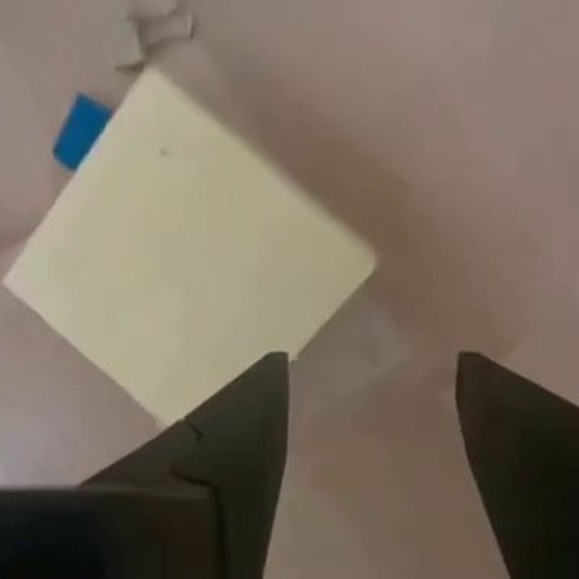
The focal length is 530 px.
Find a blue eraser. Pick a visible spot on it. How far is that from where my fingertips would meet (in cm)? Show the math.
Where the fingertips would meet: pixel (383, 378), depth ≈ 10.9 cm
Blue eraser: pixel (87, 119), depth ≈ 15.1 cm
Forward = object depth − fingertip depth = 15.1 − 10.9 = 4.2 cm
Right of the fingertips ≈ -8.1 cm
Down from the fingertips ≈ -6.7 cm
Total distance = √(forward² + right² + down²) = √(4.2² + (-8.1)² + (-6.7)²) = 11.3 cm
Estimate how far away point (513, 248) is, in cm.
15.7
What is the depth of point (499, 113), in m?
0.15
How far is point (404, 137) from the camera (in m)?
0.15
